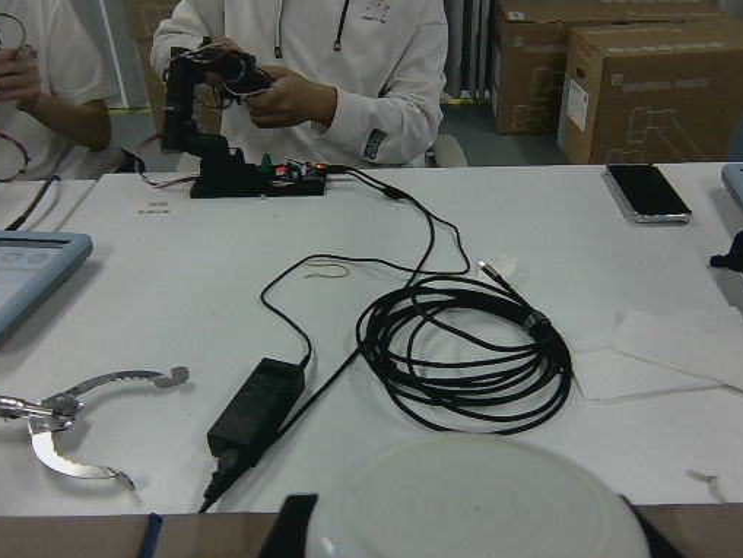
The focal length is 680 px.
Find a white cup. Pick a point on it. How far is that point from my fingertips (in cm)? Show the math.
Where the fingertips would meet: at (454, 525), depth ≈ 16.0 cm
White cup: at (457, 532), depth ≈ 10.9 cm
Ahead = object depth - fingertip depth = 10.9 - 16.0 = -5.1 cm
Right of the fingertips ≈ -0.3 cm
Down from the fingertips ≈ -1.7 cm
Total distance = √(ahead² + right² + down²) = √((-5.1)² + (-0.3)² + (-1.7)²) = 5.4 cm
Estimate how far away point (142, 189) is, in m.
1.030
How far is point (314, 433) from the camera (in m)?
0.628
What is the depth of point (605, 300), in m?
0.785
